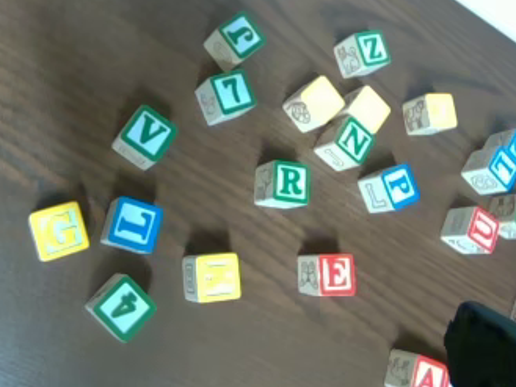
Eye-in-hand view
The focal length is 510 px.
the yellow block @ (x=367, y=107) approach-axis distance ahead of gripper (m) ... 0.31
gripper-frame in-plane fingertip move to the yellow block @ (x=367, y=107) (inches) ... 5 right, 3 down
